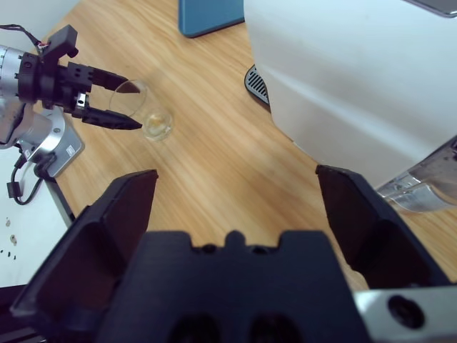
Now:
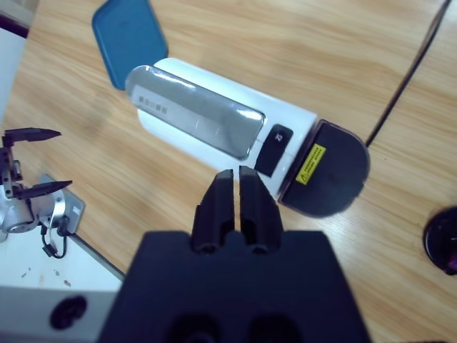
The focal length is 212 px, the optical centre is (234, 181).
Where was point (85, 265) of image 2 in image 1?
[46, 222]
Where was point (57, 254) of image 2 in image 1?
[20, 198]
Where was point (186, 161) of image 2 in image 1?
[234, 127]
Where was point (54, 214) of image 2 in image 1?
[42, 146]
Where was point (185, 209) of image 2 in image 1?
[210, 185]
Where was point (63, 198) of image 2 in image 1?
[62, 131]
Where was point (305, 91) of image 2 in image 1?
hidden
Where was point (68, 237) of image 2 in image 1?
[43, 181]
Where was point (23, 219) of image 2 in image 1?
[2, 127]
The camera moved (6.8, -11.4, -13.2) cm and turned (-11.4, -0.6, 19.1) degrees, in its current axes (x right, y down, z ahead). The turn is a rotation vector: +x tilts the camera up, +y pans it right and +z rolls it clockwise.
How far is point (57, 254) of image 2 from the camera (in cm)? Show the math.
Match in image 1: (20, 198)
Lens distortion: too large to triangulate
Depth ~ 61.7 cm
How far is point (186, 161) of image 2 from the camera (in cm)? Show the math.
Match in image 1: (234, 127)
Lens distortion: small
Without the rotation = (234, 127) rotated by (11.4, 0.6, -19.1) degrees = (210, 83)
Disparity in y = 83 - 161 = -78 px
Pixels from centre = 83 - 181 = -98 px
Depth = (focal length * move down - pixels from centre * move ahead) / disparity = (212 * (-11.4) - (-98) * (-13.2)) / (-78) = (-2416.8 - 1293.6) / (-78) = -3710.4 / (-78) = 47.6 cm
